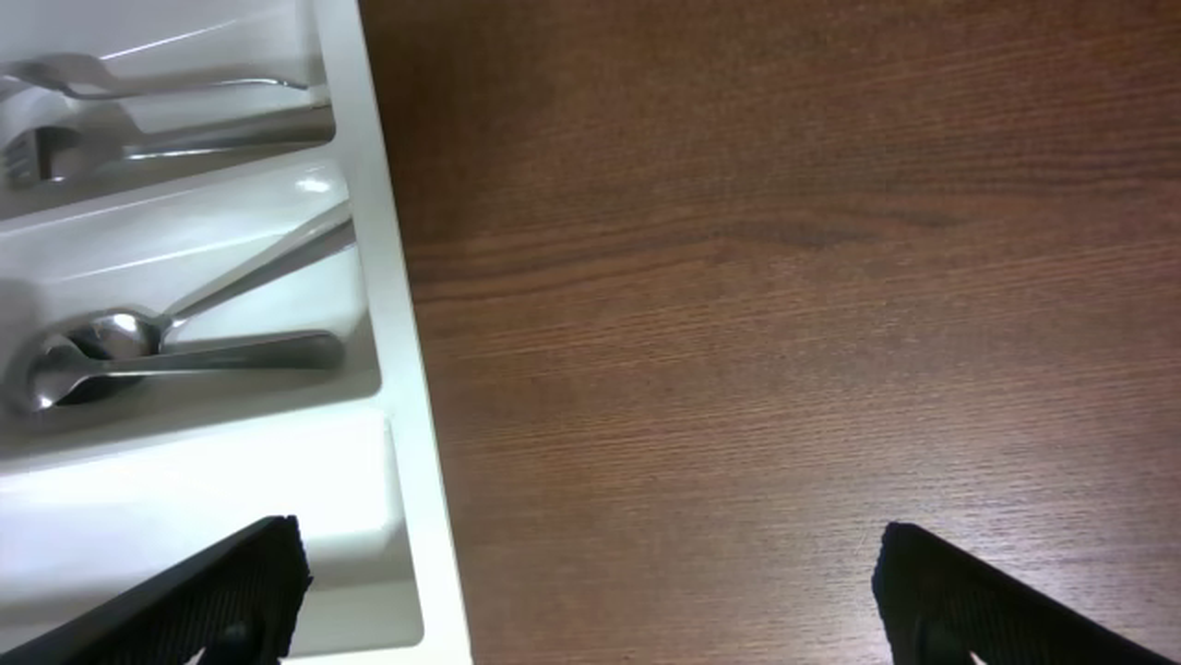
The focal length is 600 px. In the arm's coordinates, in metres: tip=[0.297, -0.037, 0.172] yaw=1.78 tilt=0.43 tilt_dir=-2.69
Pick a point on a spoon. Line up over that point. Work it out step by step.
Spoon: pixel (63, 366)
Going straight down, the gripper lands at: (630, 402)
Error right in the image ≈ -0.289 m
Error up in the image ≈ 0.013 m
Image right, in the arm's axes = (cos(yaw), sin(yaw)) = (cos(1.78), sin(1.78)) = (-0.208, 0.978)
Image up, in the arm's axes = (-sin(yaw), cos(yaw)) = (-0.978, -0.208)
Move = error right * image right + error up * image up = -0.289 * (-0.208, 0.978) + 0.013 * (-0.978, -0.208) = (0.047, -0.285) m
Goal = tip + move = (0.297, -0.037) + (0.047, -0.285) = (0.344, -0.322) m
Length of the move = sqrt(0.047^2 + (-0.285)^2) = 0.289 m
Lined up before moving (within 0.02 m)? 0.289 >= 0.02, so no
